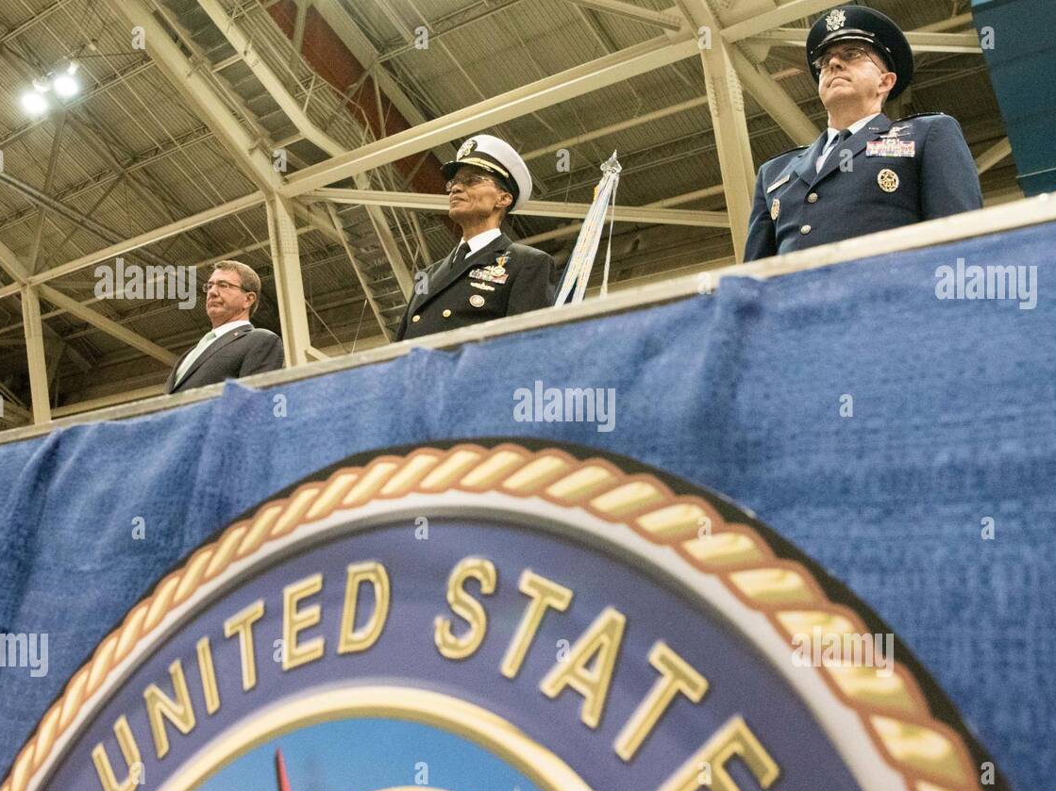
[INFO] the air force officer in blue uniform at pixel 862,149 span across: 0.51 metres
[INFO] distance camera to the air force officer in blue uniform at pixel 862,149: 3.96 metres
